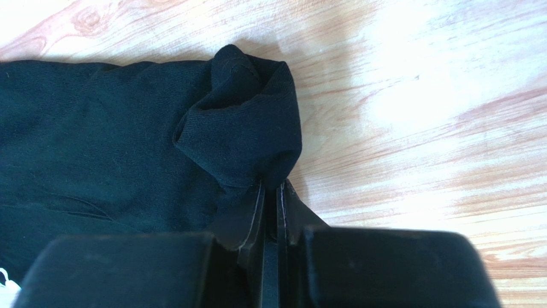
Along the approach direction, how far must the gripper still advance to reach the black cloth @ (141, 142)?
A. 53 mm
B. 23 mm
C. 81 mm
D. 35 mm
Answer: B
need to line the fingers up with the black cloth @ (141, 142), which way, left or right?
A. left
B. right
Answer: A
